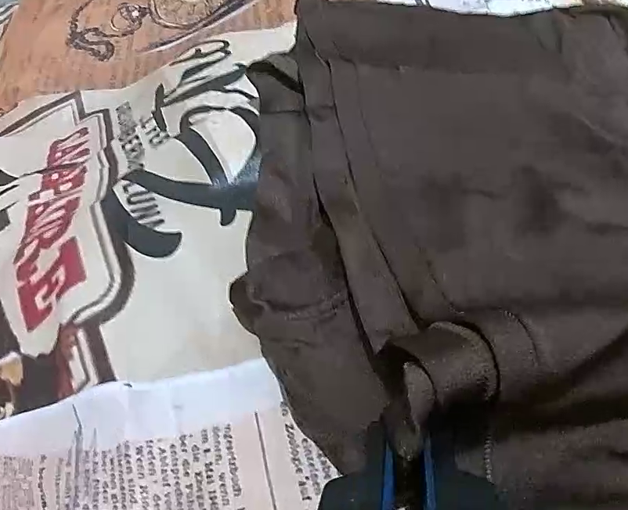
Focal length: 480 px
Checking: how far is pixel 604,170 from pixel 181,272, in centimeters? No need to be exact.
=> 19
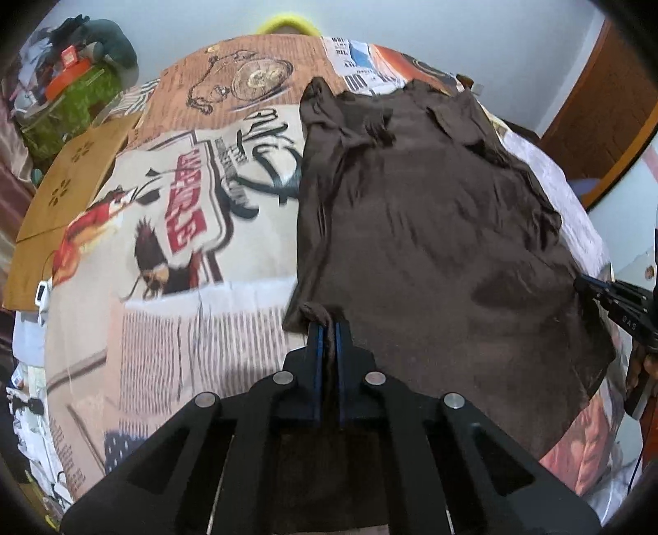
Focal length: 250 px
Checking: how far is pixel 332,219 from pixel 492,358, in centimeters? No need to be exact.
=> 15
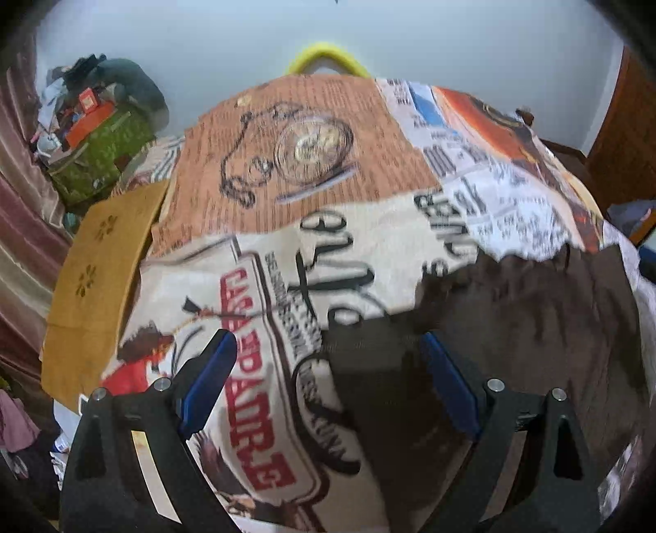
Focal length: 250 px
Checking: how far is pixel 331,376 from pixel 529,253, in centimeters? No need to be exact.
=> 22
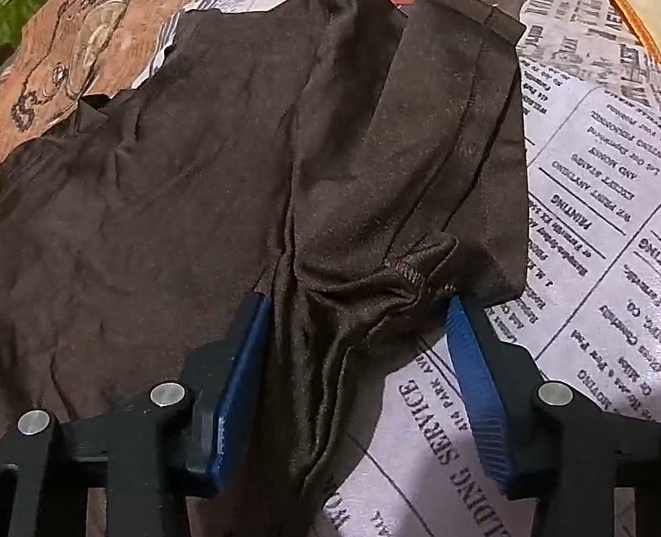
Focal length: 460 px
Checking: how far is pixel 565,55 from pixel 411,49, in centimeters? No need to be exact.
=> 11
